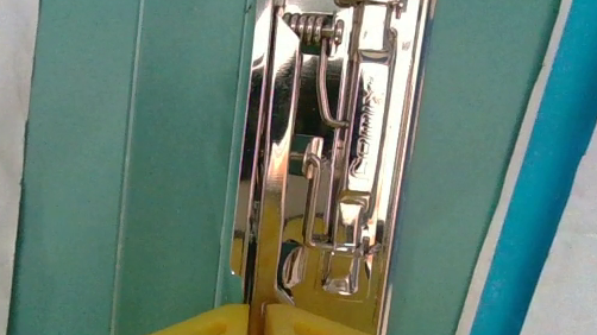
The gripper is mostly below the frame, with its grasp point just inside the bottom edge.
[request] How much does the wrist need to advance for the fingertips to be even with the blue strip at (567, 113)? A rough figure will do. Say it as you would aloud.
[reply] two centimetres
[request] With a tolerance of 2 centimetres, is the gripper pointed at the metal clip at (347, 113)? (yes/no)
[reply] no
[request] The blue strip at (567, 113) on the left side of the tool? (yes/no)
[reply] no
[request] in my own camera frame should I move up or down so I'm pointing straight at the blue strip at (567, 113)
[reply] up
